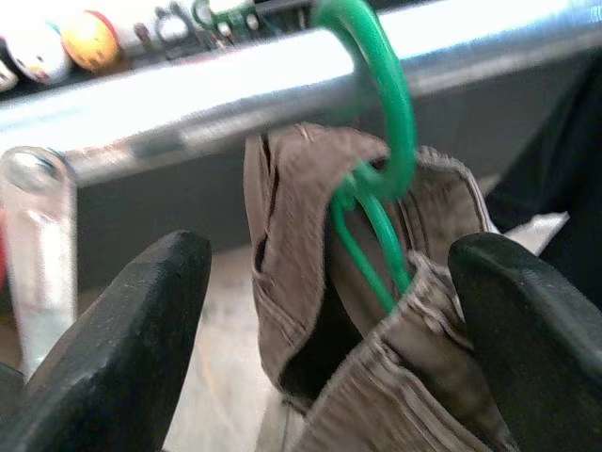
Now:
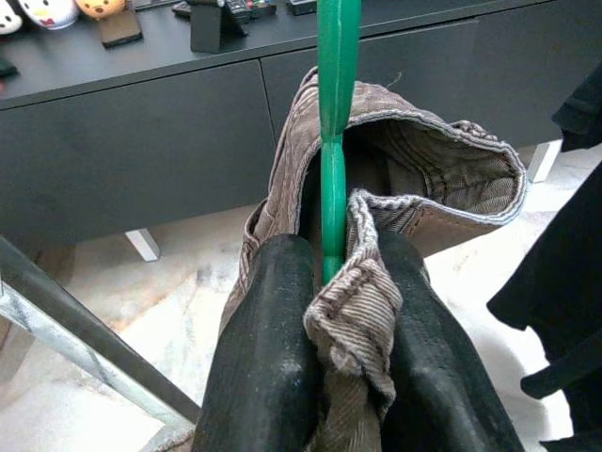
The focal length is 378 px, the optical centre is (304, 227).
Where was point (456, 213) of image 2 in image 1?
moved
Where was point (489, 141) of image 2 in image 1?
moved
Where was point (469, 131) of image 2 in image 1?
moved
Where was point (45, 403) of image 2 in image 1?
out of view
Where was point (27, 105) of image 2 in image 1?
hidden
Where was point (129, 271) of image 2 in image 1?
hidden
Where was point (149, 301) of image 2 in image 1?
hidden
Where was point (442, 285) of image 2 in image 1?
hidden
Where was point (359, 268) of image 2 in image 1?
moved
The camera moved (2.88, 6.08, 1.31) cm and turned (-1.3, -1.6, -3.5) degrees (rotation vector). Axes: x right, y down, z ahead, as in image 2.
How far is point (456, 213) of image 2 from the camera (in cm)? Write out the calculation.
In image 1: it moved, so can't triangulate
Depth ≈ 8.7 cm
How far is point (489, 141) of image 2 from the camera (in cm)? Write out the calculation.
In image 1: it moved, so can't triangulate
Depth ≈ 9.2 cm
